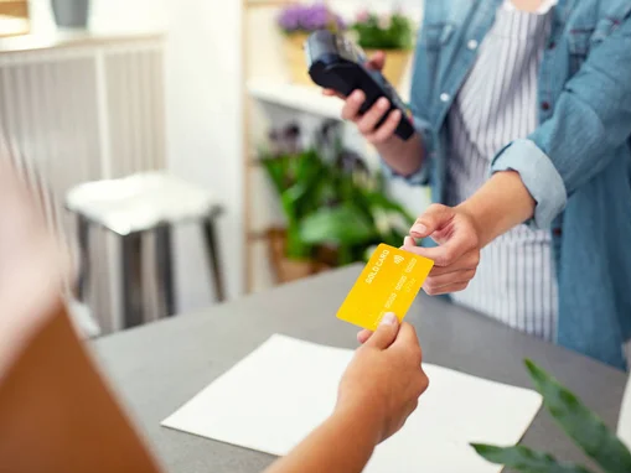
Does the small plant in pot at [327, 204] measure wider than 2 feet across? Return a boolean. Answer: false
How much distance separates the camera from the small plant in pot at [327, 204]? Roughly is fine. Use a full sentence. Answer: From the viewpoint of this photo, the small plant in pot at [327, 204] is 10 feet away.
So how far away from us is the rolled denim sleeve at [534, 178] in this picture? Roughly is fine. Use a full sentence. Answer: From where the picture was taken, the rolled denim sleeve at [534, 178] is about 6 feet away.
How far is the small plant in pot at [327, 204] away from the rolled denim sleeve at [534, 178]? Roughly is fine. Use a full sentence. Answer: The 3D distance between the small plant in pot at [327, 204] and the rolled denim sleeve at [534, 178] comes to 5 feet.
